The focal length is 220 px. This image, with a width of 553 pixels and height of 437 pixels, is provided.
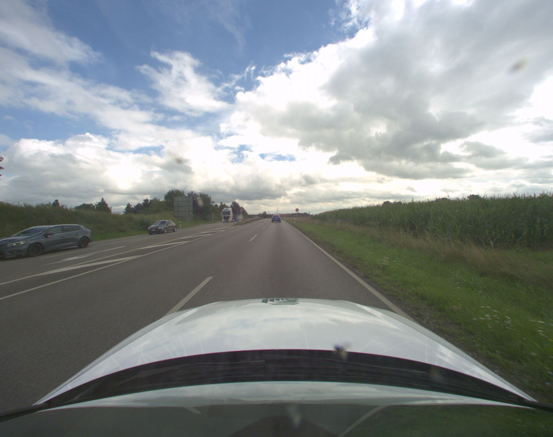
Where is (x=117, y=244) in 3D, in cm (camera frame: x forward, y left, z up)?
(1446, 1020, -164)

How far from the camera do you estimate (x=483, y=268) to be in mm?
5815

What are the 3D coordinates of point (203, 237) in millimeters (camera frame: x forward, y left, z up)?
(16426, 5357, -1336)

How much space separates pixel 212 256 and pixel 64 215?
22.6m

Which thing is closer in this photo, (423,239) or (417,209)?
(423,239)

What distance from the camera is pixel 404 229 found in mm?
11253

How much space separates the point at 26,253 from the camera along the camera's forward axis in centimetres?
1064

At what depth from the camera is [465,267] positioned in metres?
6.22

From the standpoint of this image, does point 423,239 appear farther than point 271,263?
Yes

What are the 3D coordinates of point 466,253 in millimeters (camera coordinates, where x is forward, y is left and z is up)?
(6630, -5605, -1025)

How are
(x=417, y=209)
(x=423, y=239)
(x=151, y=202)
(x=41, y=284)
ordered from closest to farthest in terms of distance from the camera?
(x=41, y=284), (x=423, y=239), (x=417, y=209), (x=151, y=202)

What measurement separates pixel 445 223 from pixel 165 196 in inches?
3287

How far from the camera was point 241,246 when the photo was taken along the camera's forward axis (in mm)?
10967

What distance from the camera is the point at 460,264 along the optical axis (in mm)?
6453

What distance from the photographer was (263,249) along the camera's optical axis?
10.1 m

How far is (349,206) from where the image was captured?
1215 inches

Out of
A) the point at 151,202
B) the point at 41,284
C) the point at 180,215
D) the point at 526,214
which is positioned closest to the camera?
the point at 41,284

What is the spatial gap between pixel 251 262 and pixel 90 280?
419 centimetres

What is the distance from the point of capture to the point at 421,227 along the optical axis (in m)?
11.8

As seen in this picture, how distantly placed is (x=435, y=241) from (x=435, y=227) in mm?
1855

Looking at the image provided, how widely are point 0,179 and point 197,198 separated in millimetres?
58681

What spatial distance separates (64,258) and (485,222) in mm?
17188

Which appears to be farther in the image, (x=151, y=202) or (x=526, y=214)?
(x=151, y=202)
